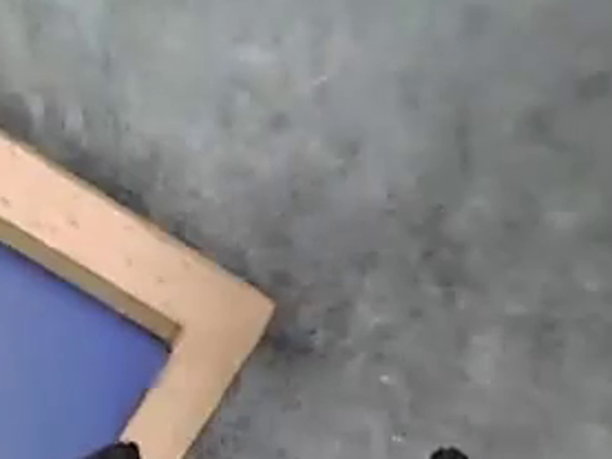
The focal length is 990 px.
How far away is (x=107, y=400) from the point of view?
144 millimetres

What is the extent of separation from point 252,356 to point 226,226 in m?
0.021

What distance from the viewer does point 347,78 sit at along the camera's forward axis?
15.1cm

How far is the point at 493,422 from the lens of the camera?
16.2cm

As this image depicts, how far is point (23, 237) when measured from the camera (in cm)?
13.9

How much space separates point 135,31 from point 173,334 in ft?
0.145

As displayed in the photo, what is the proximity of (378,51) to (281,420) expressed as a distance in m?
0.058

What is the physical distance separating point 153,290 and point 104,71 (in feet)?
0.107

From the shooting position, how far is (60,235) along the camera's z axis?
14.0 centimetres

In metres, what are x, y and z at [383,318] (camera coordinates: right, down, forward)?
(0.012, 0.014, 0.157)

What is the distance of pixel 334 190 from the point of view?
0.153m

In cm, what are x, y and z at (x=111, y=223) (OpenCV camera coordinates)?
(-2.8, -0.1, 14.1)

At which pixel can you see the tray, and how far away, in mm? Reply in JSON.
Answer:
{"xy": [58, 232], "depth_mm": 140}

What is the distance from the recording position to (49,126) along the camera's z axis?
0.145 m

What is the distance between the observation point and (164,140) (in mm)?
148
